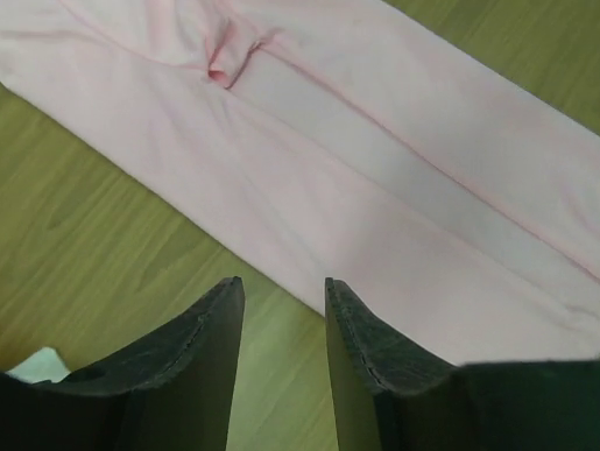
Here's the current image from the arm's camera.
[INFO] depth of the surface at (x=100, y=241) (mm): 374
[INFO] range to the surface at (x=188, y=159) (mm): 381
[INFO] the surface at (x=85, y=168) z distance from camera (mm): 387
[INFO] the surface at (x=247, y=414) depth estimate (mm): 343
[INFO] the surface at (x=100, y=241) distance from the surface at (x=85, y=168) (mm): 66
